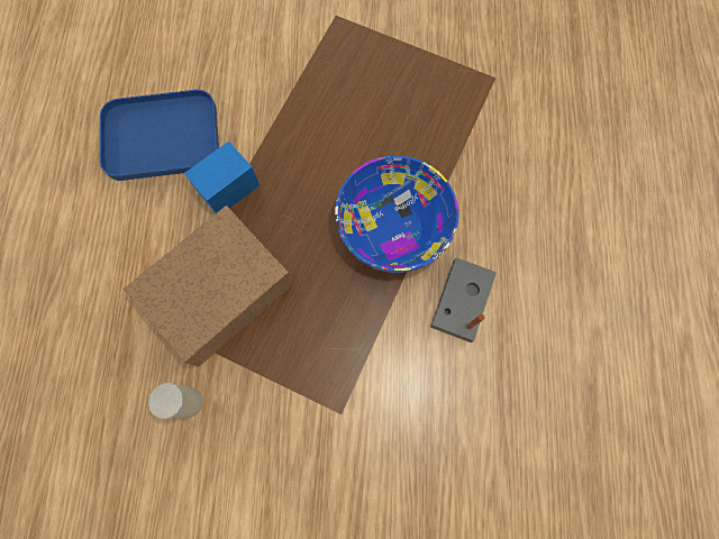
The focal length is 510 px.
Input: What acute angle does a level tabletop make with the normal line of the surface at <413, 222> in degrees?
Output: 89
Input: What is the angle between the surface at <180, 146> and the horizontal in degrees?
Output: 0
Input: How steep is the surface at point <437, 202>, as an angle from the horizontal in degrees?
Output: 55
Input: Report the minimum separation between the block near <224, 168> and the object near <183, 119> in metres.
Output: 0.015
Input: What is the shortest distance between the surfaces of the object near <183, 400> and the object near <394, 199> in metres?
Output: 0.216
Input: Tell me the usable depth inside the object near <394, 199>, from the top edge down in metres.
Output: 0.051
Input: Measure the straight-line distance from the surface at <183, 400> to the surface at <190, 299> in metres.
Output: 0.102
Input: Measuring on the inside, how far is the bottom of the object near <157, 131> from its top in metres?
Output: 0.011
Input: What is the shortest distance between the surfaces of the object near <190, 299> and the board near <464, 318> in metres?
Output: 0.161
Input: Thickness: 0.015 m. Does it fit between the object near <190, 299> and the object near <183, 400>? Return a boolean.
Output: True
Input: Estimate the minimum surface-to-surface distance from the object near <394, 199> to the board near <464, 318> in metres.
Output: 0.025
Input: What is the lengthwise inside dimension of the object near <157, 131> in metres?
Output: 0.136
